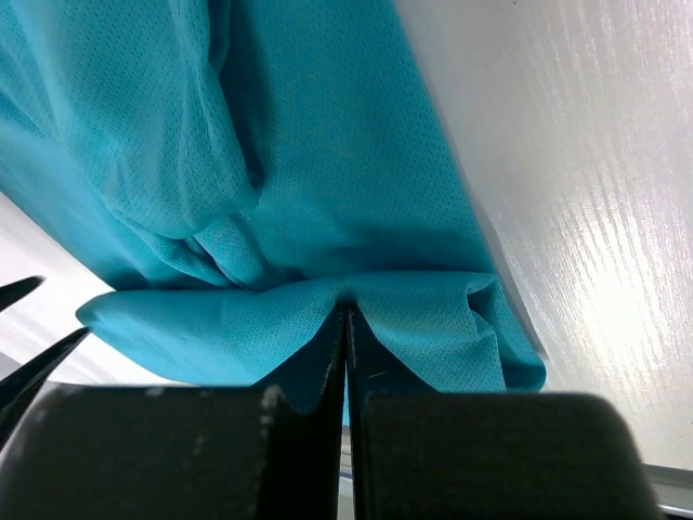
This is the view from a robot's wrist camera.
### depth from camera for the t-shirt at [315, 163]
12.4 cm

### depth from camera for pixel [34, 373]
18.4 cm

### depth from camera for pixel [480, 41]
8.9 cm

### depth from camera for pixel [599, 269]
12.0 cm

